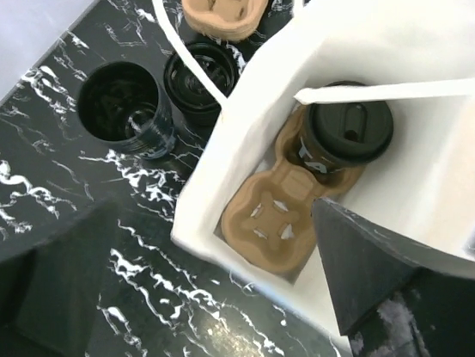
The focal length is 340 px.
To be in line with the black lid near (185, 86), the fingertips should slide 1.7 inches to the left.
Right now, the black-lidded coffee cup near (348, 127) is 8.5 inches from the gripper tips.
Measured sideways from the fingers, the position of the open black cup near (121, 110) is 4.8 inches to the left.
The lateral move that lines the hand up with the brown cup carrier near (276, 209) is 2.8 inches to the right.
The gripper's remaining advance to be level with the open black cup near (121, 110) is 9.0 inches.
